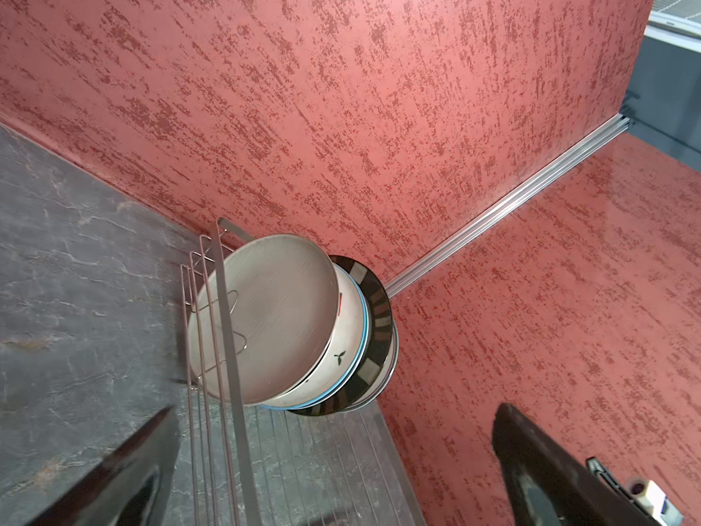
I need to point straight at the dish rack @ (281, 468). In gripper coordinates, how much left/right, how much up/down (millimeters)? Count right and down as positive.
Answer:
(-71, 361)
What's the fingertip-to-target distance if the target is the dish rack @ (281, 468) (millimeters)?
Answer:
417
